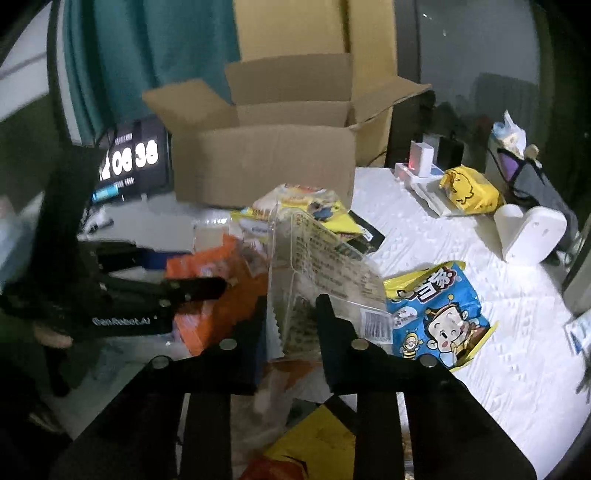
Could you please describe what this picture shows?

A black gripper reaches over a white-covered table cluttered with colourful snack packets and plastic packaging, with another robotic arm at the left and an open cardboard box behind.

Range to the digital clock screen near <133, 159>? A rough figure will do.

The digital clock screen near <133, 159> sits about 38 cm away.

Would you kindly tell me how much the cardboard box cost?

The photo can't show its price

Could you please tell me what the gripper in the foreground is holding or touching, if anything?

A clear plastic package with printed text

